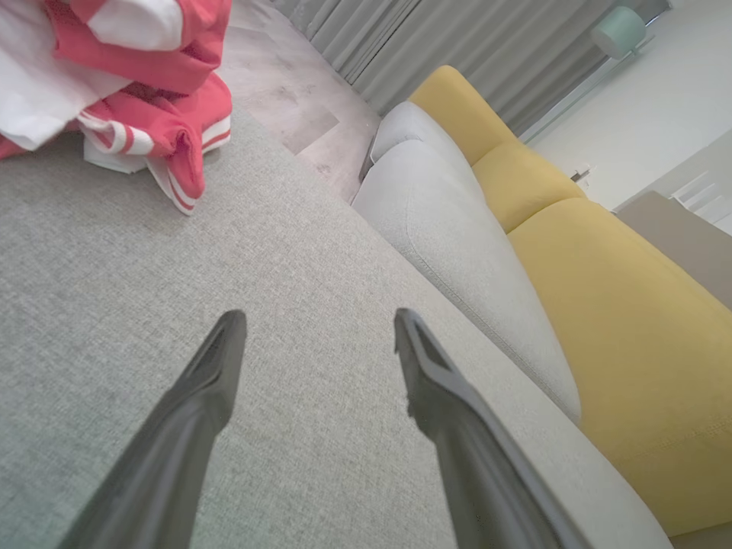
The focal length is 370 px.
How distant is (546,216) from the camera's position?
1.597 meters

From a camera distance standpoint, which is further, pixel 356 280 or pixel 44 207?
pixel 356 280

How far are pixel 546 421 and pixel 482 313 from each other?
0.278m

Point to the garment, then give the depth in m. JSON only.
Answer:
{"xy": [81, 84], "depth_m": 0.158}

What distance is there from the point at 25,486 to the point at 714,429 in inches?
37.71

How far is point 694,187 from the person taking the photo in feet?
5.720

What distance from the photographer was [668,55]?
253.8 centimetres

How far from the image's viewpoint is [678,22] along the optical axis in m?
2.789

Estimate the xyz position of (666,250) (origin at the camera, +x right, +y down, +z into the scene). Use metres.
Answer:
(1.093, -0.086, 1.478)

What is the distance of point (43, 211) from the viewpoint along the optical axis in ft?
0.460

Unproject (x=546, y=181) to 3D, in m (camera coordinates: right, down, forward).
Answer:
(0.798, -0.412, 1.784)

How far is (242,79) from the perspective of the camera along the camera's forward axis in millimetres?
1507

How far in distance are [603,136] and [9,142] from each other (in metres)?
2.870

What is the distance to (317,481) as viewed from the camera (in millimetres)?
161

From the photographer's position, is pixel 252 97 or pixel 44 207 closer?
pixel 44 207

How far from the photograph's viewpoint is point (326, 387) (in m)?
0.198

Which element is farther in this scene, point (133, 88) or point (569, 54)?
point (569, 54)

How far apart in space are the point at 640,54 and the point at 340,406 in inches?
146.05
